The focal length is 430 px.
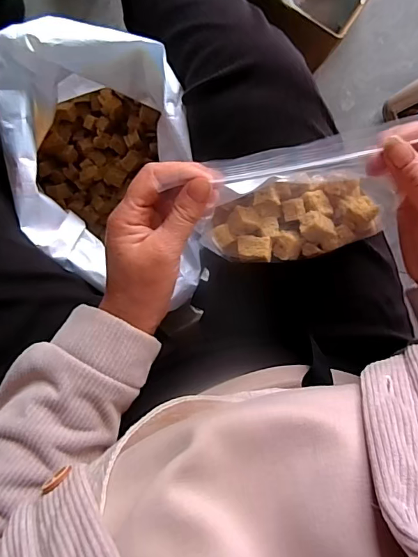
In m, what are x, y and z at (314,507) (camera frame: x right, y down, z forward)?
(0.047, 0.102, 0.198)

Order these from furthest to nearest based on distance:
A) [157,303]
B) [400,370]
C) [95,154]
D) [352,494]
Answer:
[95,154] → [157,303] → [400,370] → [352,494]

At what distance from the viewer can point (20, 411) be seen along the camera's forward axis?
0.985 feet

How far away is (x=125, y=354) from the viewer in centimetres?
31.1

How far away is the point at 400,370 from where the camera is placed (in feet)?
0.860

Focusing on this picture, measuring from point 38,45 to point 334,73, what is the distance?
0.468 metres

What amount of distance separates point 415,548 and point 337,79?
0.686 m

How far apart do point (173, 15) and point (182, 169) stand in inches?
10.88

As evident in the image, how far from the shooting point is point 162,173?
30.3cm

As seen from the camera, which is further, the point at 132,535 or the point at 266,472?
the point at 266,472

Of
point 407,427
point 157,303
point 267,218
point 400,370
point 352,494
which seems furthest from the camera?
point 267,218

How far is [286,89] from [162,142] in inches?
6.37

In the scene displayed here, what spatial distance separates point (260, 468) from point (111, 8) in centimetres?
68.9

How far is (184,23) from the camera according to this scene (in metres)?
0.461

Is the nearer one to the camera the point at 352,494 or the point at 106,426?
the point at 352,494

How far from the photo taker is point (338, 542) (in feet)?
0.605

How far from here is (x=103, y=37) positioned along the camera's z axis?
414mm

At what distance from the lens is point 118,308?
1.025ft

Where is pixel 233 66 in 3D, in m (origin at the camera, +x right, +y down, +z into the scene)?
(0.024, -0.208, 0.412)

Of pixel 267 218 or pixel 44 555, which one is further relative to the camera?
pixel 267 218

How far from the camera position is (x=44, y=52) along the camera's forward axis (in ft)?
1.367

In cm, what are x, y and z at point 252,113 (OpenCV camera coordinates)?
(4.2, -15.8, 40.3)

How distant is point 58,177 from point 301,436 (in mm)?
484
